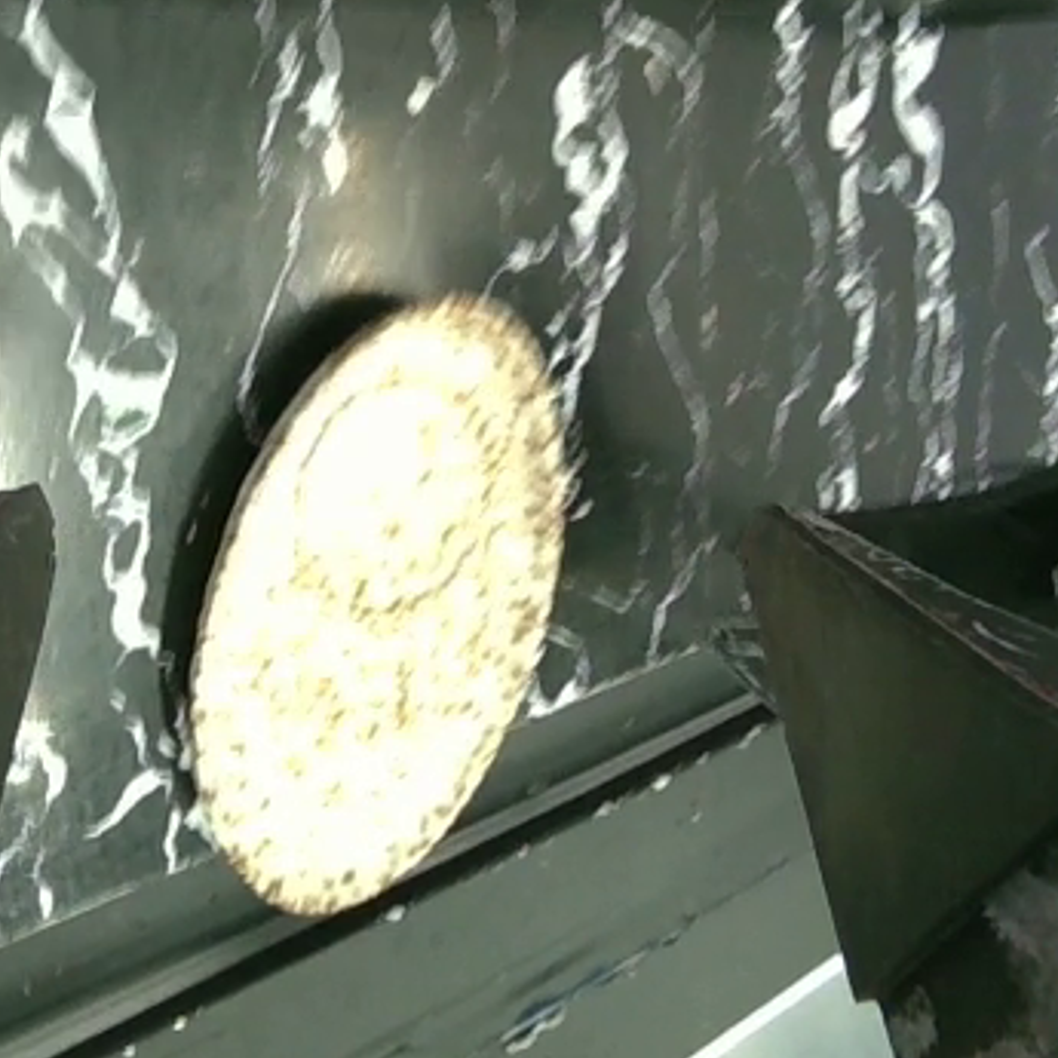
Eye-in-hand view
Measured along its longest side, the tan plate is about 173 mm.
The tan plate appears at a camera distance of 336 mm.
